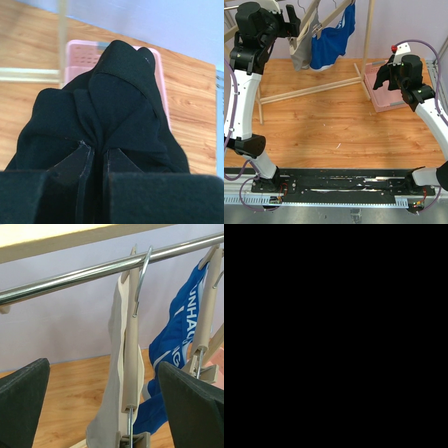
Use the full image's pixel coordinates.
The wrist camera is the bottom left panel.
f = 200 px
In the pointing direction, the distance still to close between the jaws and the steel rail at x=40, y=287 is 0.023 m.
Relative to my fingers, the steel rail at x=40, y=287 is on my left.
